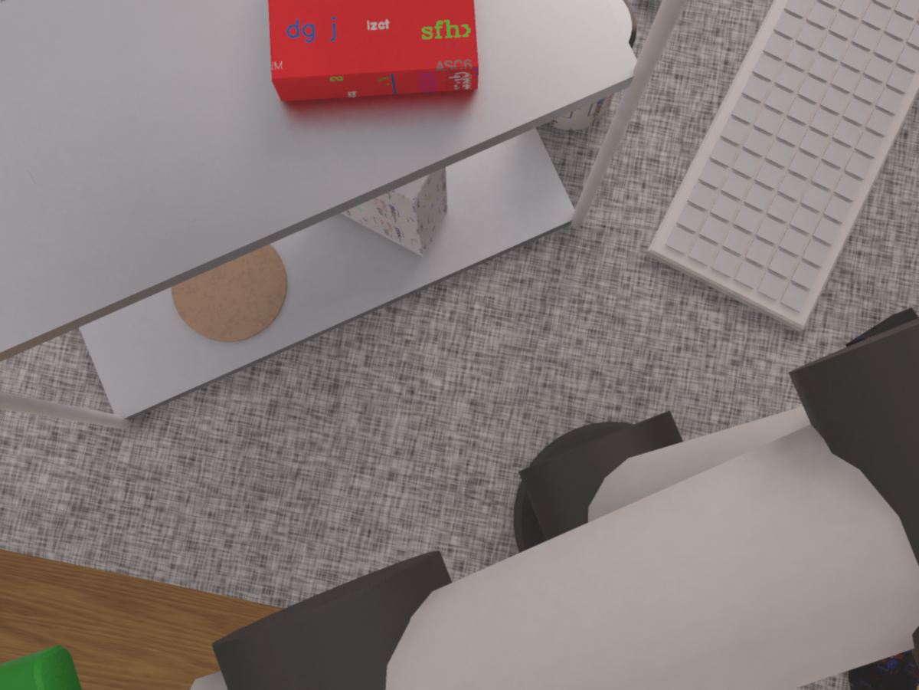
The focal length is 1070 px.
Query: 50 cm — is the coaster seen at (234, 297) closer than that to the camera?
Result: no
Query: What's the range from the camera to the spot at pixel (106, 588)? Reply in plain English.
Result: In camera coordinates, the spot at pixel (106, 588) has a depth of 145.8 cm.
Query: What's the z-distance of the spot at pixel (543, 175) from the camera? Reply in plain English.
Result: Relative to the camera, the spot at pixel (543, 175) sits at a depth of 81.2 cm.
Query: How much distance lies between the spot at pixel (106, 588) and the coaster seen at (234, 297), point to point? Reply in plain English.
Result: Measured point to point, the spot at pixel (106, 588) and the coaster seen at (234, 297) are 81.8 cm apart.
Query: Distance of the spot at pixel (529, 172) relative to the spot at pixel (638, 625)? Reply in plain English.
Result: The distance from the spot at pixel (638, 625) to the spot at pixel (529, 172) is 49.5 cm.
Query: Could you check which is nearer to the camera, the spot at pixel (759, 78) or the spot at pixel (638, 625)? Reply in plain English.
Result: Of the two, the spot at pixel (759, 78) and the spot at pixel (638, 625), the one nearest the camera is the spot at pixel (638, 625).
